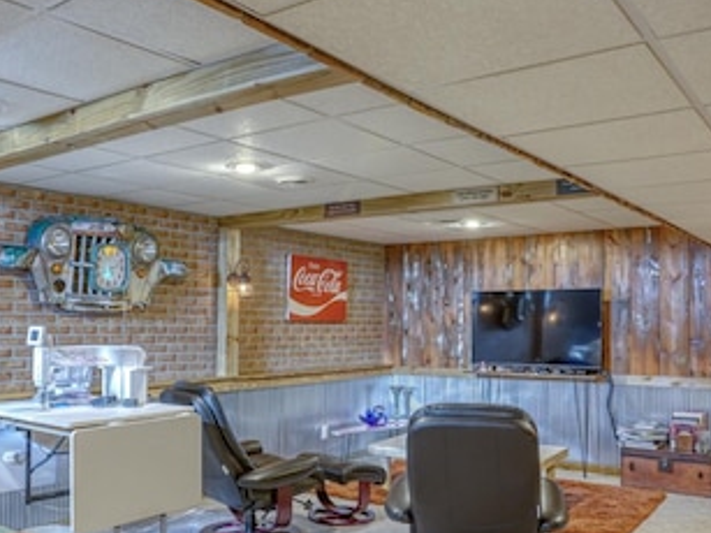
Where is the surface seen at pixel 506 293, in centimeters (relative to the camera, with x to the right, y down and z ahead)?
(150, 29, 753)

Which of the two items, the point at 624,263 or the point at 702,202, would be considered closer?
the point at 702,202

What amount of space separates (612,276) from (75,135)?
18.3 ft

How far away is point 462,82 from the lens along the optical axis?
90.7 inches

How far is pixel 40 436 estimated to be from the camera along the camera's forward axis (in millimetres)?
4003

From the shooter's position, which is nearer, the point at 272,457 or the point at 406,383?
the point at 272,457

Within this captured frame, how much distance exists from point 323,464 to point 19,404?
1.98 metres

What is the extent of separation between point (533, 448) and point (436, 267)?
196 inches

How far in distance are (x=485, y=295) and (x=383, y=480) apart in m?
3.28

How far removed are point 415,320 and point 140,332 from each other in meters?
3.64

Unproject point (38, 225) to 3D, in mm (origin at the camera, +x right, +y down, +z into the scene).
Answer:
(-2137, -270, 4653)

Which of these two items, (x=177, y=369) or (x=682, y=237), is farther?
(x=682, y=237)

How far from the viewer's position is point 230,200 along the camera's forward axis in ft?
17.7

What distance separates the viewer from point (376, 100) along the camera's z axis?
3.03 metres

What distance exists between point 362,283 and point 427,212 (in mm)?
2869

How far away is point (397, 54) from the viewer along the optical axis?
6.75ft

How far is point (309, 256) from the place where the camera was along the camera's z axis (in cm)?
735

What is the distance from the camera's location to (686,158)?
3.37 meters

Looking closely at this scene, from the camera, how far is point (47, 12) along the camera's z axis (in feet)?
6.89

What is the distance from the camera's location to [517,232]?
739 centimetres

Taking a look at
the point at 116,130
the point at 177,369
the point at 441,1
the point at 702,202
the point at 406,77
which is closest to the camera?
the point at 441,1

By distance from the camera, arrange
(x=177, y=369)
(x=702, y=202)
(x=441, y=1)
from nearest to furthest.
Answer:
(x=441, y=1)
(x=702, y=202)
(x=177, y=369)

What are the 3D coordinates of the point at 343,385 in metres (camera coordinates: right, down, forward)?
(-0.14, 1.23, 7.34)
